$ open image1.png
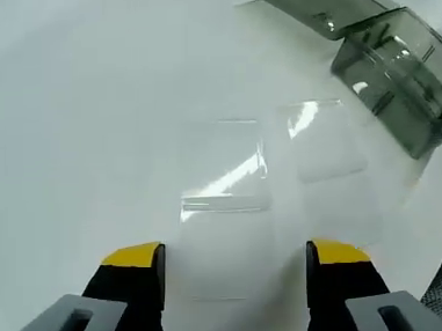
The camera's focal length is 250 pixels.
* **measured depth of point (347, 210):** 143 mm
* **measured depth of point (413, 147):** 149 mm
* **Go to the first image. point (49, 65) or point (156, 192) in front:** point (156, 192)
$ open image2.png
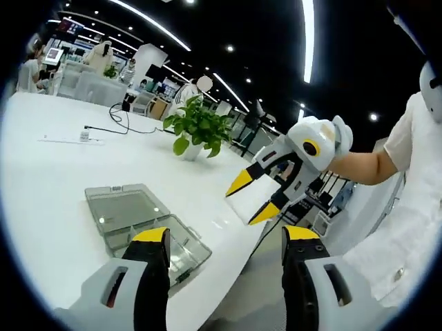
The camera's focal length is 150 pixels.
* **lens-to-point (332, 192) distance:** 3994 mm
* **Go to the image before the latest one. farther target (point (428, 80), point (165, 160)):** point (428, 80)
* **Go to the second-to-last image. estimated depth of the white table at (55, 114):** 159 mm
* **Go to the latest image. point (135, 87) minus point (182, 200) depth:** 2777 mm
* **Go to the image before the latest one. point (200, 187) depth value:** 146 mm
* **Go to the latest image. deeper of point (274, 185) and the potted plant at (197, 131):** point (274, 185)
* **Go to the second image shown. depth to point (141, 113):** 2526 mm
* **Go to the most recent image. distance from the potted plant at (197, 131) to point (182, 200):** 363 mm
